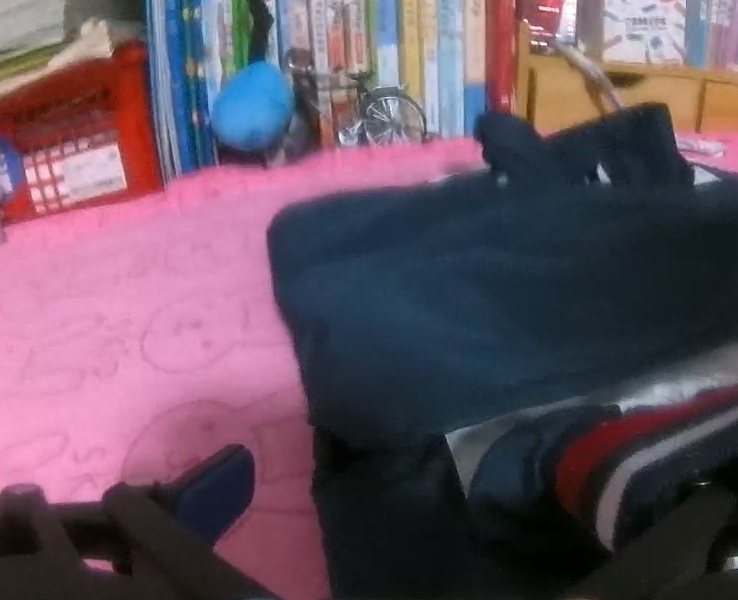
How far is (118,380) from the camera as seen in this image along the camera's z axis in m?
0.239

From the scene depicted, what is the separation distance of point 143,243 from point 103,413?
17.6 centimetres

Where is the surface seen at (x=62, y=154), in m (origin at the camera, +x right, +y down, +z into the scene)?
(-0.271, -0.128, 0.418)

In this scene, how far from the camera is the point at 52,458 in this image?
196 mm

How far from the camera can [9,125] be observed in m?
0.391

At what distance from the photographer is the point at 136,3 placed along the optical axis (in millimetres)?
412

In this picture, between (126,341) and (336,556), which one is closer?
(336,556)

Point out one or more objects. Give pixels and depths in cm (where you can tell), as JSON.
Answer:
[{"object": "red crate", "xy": [20, 168], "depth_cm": 41.3}, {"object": "navy jacket", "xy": [534, 301]}, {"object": "pink blanket", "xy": [56, 323], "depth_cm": 28.6}]

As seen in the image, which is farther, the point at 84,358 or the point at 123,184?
the point at 123,184

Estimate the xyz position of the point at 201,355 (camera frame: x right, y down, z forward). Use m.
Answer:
(-0.080, 0.026, 0.252)

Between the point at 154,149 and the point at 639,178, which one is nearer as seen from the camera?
the point at 639,178

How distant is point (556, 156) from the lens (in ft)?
1.267

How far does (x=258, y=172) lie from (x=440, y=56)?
0.721 feet

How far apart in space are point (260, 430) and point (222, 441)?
0.052ft

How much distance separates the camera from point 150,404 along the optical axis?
0.733 ft

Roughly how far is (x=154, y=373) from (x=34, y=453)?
7.0 cm

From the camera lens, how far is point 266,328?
26.7 centimetres

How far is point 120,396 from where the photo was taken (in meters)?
0.229
